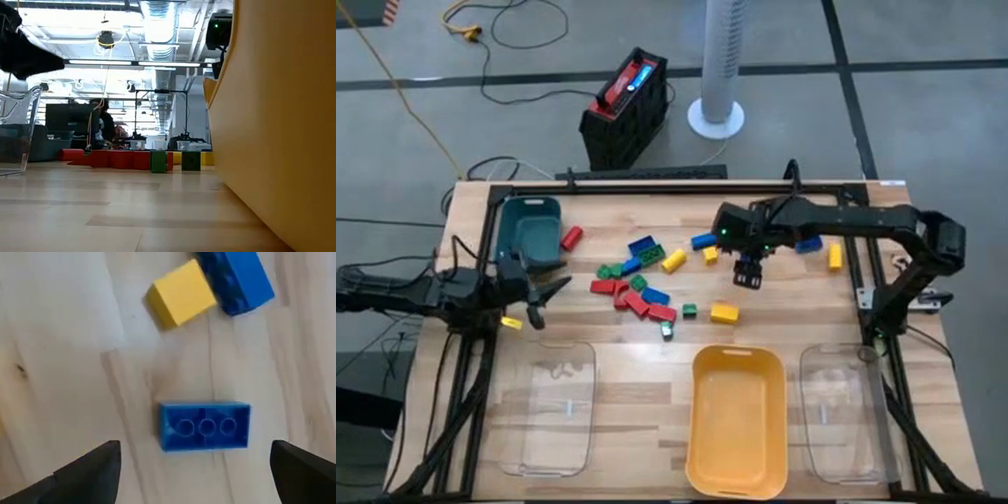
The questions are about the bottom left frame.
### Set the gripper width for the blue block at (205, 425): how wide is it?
approximately 1.3in

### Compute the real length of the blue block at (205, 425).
approximately 2.6in

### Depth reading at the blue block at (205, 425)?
approximately 7.7in

